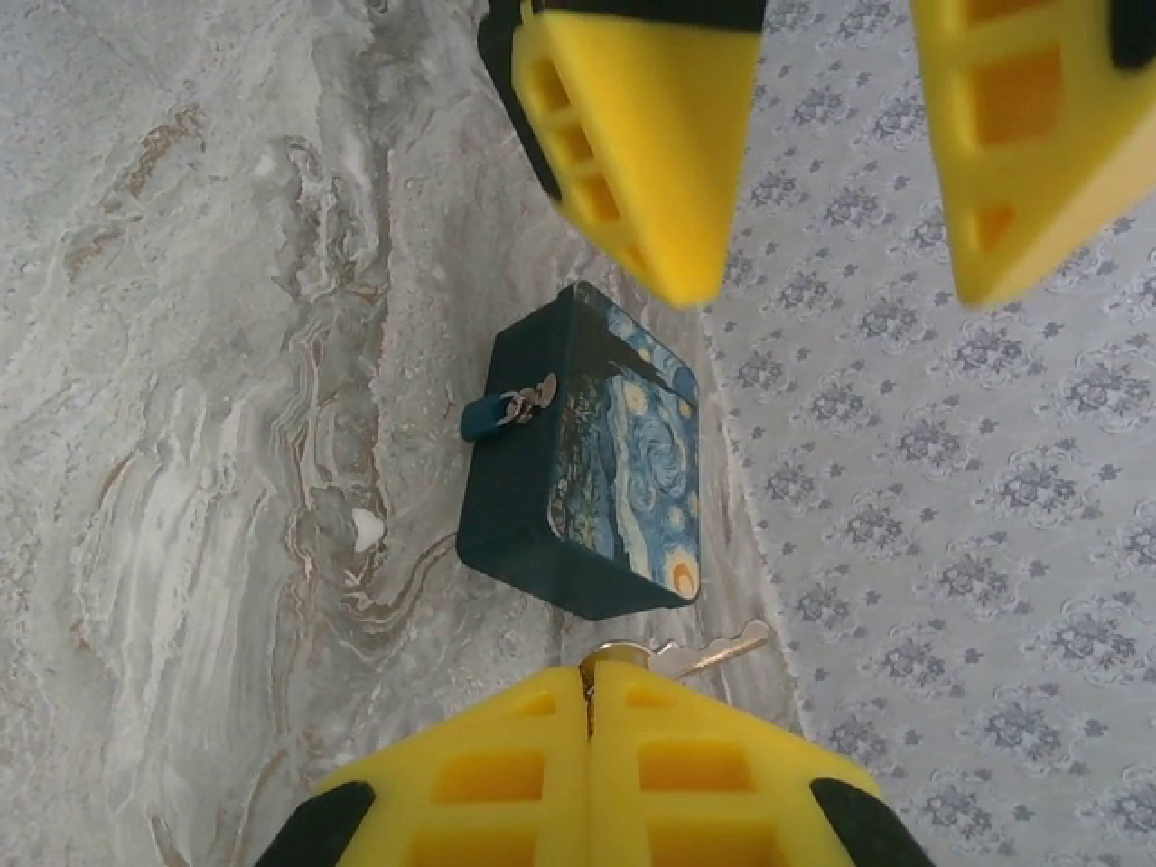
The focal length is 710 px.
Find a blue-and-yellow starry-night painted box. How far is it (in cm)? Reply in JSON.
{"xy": [604, 477], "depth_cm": 38.5}
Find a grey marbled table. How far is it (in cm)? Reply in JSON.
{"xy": [181, 452], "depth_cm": 29.6}
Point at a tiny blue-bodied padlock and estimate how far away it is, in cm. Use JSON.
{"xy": [484, 418], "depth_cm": 41.0}
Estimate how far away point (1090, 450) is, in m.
0.53
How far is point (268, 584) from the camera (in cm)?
30.5
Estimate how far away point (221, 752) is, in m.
0.27
